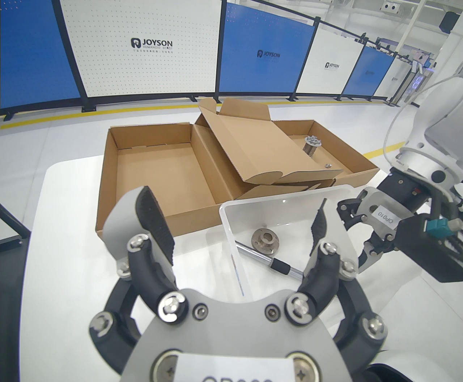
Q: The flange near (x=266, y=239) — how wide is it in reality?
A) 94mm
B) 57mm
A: B
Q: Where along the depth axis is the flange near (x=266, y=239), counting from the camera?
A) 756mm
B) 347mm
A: B
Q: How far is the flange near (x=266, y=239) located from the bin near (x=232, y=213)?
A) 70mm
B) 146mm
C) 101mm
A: C
